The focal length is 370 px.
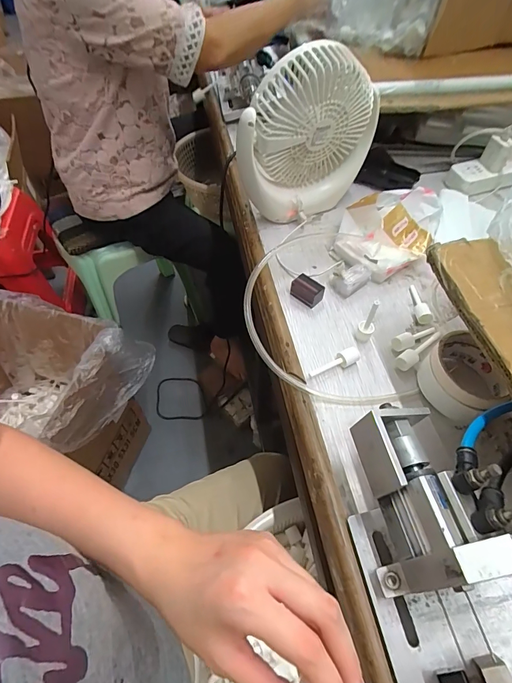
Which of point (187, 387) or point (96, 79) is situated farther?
point (187, 387)

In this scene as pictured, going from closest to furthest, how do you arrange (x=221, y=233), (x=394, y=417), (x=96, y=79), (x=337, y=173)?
(x=394, y=417) → (x=337, y=173) → (x=96, y=79) → (x=221, y=233)

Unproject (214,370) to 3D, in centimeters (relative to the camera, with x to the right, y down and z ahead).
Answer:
(-13.2, 9.3, 120.2)

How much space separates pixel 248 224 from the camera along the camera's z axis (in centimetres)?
57.4

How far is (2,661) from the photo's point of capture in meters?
0.152

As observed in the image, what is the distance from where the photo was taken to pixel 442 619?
0.278 metres

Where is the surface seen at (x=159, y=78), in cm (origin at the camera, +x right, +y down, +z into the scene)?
(-17.8, -48.4, 69.1)

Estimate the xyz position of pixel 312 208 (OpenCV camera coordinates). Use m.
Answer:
(0.089, -0.211, 0.594)

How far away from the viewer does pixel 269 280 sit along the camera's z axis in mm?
490

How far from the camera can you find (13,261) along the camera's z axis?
39.75 inches

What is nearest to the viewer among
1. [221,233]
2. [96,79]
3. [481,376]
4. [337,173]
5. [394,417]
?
[394,417]

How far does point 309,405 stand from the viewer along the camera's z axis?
401mm

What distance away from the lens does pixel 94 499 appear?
273mm

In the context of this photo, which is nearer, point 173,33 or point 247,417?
point 173,33

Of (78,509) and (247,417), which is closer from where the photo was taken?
(78,509)

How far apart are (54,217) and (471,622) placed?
45.66 inches

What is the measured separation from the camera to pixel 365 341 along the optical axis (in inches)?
18.09

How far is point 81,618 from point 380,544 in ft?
0.753

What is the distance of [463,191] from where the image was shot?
616mm

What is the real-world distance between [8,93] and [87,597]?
1.860 m

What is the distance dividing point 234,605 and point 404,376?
31.1 cm

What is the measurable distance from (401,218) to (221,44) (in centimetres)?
40.6
